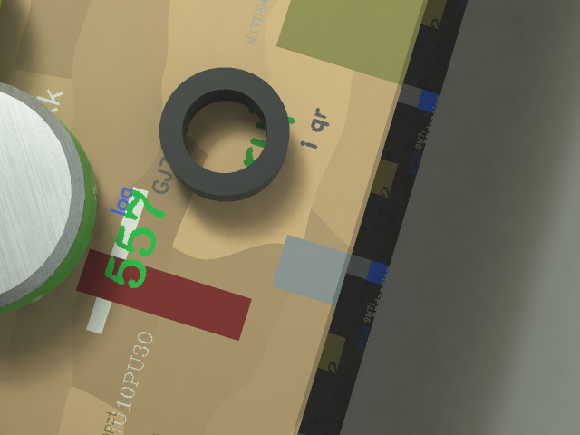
Would you say the point at column 35, row 122 or the point at column 434, row 85 is farther from the camera?
Answer: point at column 434, row 85
In the actual world, the point at column 193, row 70 is how far from the point at column 88, row 189 (cm)?
Answer: 6.7
At what distance from the camera does the point at column 88, row 189 appear (cm)?
Answer: 34.9
Which is further off, the point at column 193, row 70 or the point at column 505, row 250?
Answer: point at column 505, row 250
Range to the point at column 18, row 136 (cm)?
Answer: 33.9
Please tell me the depth of the point at column 201, row 53 as seen from the camera. (in cm)
Answer: 38.0
